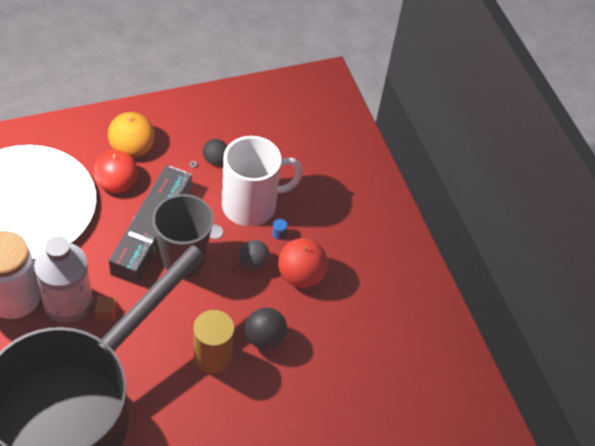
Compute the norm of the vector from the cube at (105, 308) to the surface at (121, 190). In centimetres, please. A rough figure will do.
20 centimeters.
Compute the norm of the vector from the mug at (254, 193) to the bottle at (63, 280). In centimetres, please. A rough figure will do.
29 centimeters.
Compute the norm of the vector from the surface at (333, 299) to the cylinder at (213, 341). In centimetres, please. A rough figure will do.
21 centimeters.
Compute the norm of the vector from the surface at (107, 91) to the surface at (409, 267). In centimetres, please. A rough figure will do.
147 centimeters.
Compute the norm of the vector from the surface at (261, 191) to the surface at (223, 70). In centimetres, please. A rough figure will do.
143 centimeters.
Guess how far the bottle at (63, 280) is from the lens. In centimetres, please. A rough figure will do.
128 centimeters.
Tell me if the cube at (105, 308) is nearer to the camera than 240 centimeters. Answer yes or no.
Yes.
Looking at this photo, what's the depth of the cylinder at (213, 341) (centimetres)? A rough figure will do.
127 centimeters.
